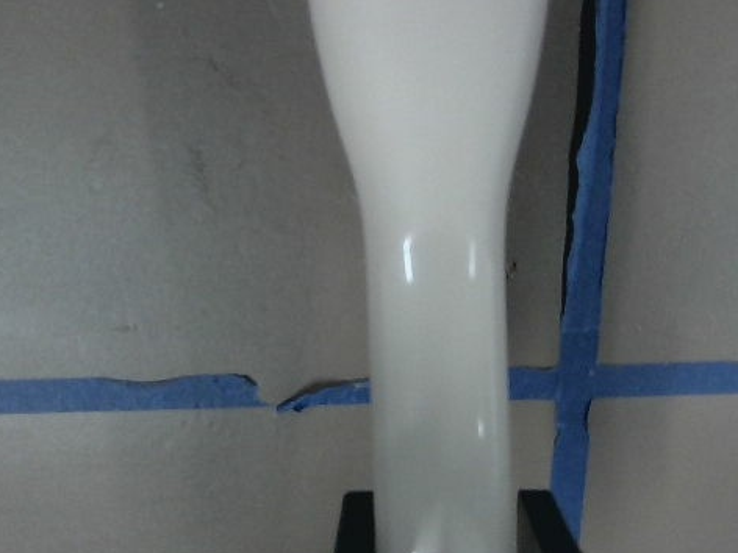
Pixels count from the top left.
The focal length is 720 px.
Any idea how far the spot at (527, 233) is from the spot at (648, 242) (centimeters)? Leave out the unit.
3.0
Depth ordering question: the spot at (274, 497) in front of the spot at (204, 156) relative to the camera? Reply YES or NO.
NO
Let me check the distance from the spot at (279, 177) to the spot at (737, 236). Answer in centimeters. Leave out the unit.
11.3
